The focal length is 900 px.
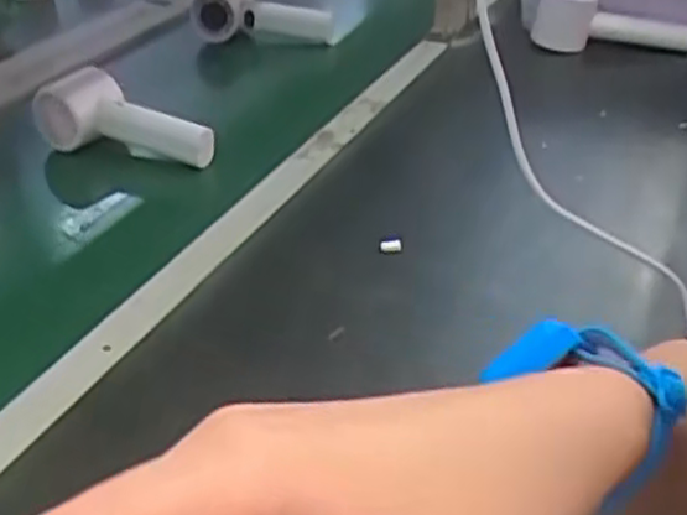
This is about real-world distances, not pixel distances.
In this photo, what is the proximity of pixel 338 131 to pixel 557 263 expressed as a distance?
23.4 cm

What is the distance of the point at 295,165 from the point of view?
2.206 feet

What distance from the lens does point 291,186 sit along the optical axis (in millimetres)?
652

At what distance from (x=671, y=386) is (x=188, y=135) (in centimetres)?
49.3

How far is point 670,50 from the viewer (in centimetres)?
91.1

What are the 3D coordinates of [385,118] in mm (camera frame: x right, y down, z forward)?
(35, -117, 761)

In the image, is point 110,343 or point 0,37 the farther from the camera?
point 0,37

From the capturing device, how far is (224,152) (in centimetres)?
101.5

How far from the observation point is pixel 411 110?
0.793 meters

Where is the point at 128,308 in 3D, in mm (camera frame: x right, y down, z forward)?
(-129, 31, 536)

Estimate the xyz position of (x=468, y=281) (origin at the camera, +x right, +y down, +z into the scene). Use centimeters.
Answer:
(8.4, 1.6, 61.2)

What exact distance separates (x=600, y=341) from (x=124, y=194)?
20.59 inches

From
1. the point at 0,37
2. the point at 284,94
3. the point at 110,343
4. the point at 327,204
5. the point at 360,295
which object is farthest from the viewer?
the point at 0,37

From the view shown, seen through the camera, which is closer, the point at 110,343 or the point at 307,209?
the point at 110,343

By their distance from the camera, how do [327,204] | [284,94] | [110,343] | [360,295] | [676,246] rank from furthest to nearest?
1. [284,94]
2. [327,204]
3. [676,246]
4. [360,295]
5. [110,343]

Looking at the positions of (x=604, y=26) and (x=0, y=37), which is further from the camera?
(x=0, y=37)

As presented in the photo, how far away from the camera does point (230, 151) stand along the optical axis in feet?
3.313

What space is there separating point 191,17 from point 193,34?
0.021 metres

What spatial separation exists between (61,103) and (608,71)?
535 mm

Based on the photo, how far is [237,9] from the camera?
35.97 inches

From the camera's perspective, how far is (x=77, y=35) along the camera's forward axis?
3.511ft

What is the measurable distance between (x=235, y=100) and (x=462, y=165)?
1.058ft

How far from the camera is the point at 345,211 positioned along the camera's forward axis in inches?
27.85
